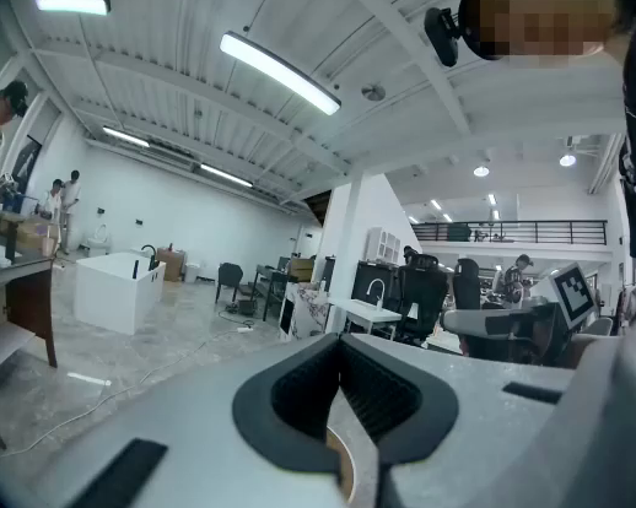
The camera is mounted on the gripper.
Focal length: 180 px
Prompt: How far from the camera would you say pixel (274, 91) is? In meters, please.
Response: 1.65 metres

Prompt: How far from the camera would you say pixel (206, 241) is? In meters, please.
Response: 4.27 metres

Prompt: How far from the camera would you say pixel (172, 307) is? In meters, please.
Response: 2.29 metres

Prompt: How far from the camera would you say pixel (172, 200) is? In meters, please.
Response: 3.69 metres

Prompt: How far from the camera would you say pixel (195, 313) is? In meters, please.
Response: 2.40 metres

